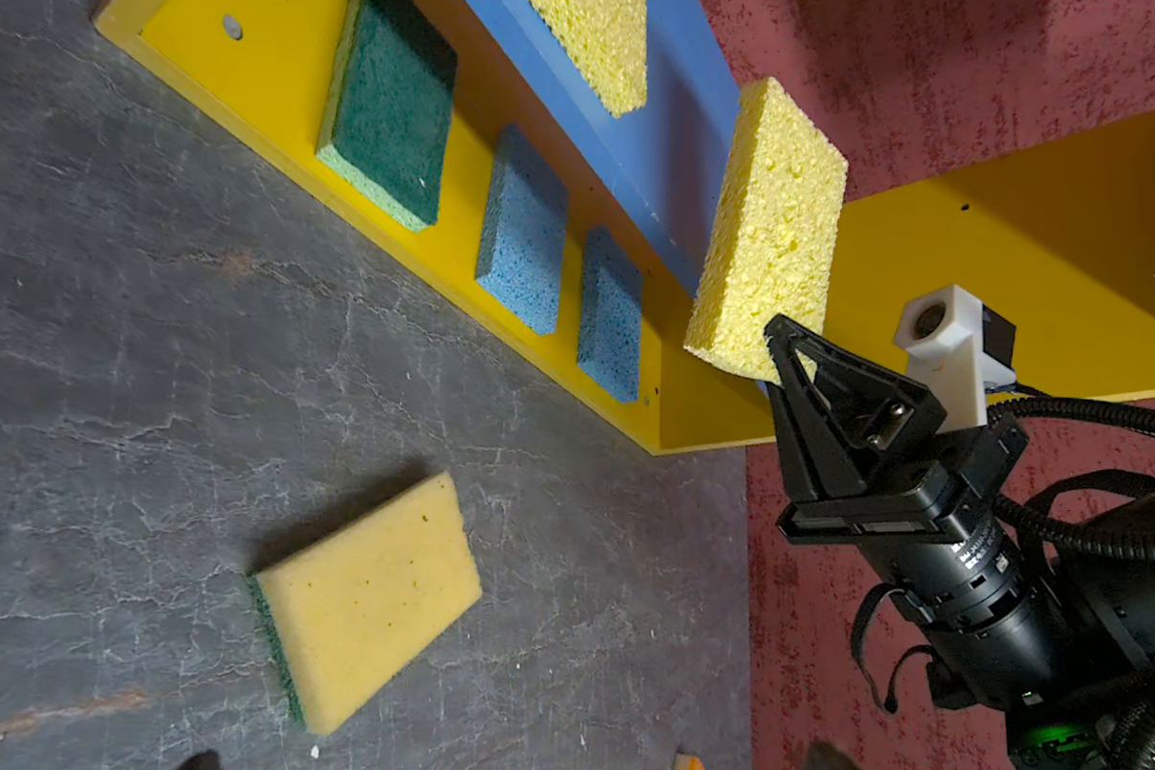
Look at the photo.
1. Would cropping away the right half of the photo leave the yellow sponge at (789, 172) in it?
No
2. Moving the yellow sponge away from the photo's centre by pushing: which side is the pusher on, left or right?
Left
